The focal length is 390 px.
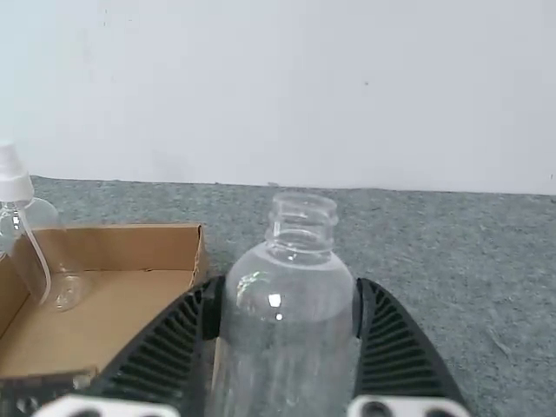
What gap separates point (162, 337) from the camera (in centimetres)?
9.6

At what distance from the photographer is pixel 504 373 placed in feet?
0.95

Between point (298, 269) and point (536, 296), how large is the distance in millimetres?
326

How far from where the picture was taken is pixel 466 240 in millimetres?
411

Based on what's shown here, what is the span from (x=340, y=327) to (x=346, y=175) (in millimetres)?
374

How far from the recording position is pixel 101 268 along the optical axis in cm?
36.2

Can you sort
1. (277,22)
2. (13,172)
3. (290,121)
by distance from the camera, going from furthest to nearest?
(290,121)
(277,22)
(13,172)

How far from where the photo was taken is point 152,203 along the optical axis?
0.46 m

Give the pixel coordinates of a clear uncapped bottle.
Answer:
[291,279]

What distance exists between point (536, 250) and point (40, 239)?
45.1cm

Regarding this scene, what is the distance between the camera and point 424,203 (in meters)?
0.46

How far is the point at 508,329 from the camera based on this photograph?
32.2cm

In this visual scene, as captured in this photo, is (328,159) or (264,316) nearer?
(264,316)

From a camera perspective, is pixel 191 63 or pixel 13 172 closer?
pixel 13 172

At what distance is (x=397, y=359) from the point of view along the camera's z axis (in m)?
0.09

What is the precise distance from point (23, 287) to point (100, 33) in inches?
9.99

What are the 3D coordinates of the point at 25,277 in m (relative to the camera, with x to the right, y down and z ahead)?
(-0.208, 0.054, 0.313)

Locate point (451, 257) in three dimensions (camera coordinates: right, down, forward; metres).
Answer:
(0.164, 0.048, 0.390)
